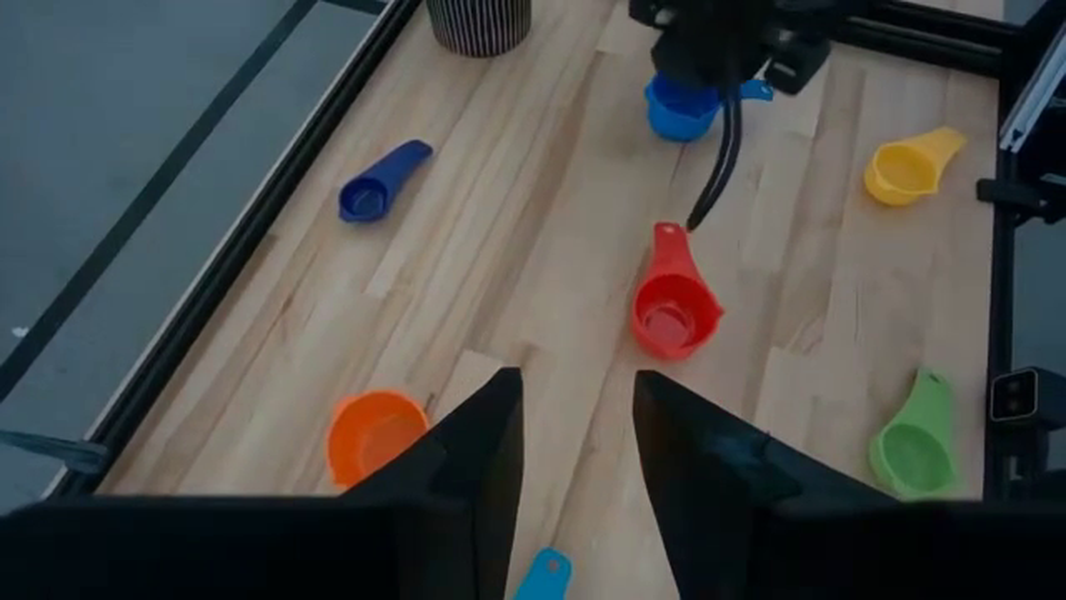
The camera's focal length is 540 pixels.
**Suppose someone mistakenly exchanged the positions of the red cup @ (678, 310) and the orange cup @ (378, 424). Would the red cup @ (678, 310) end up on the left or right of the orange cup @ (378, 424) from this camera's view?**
Left

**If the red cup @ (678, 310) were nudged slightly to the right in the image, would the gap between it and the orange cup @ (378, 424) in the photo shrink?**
No

